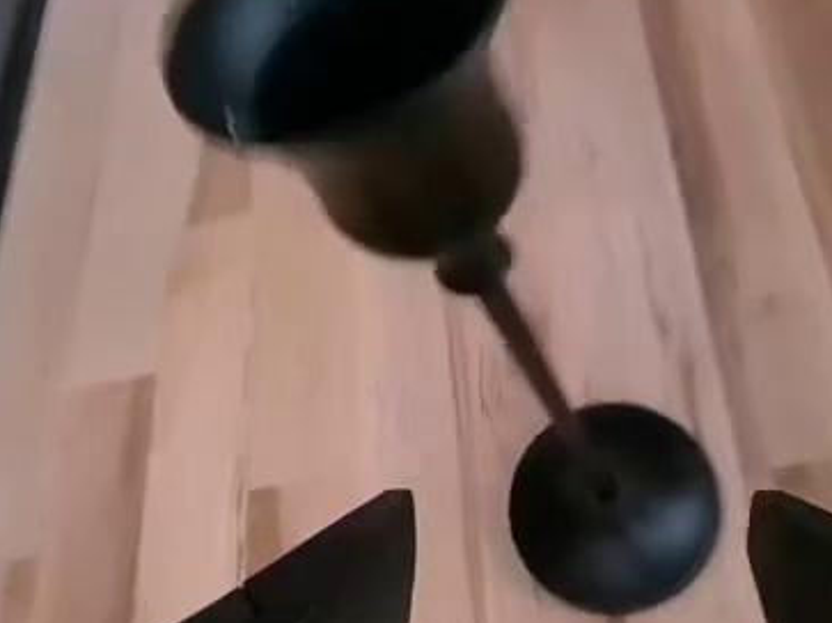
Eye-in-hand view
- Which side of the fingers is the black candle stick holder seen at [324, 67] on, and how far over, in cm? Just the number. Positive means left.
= +3.0
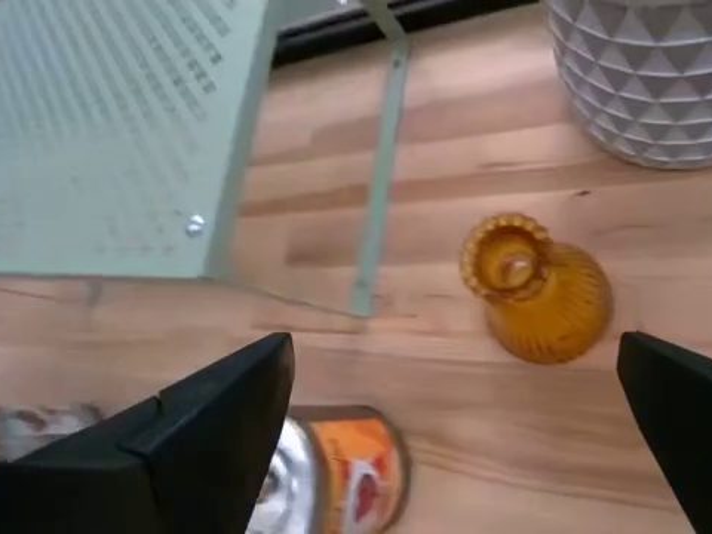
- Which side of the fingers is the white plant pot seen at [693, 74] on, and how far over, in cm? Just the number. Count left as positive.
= -9.2
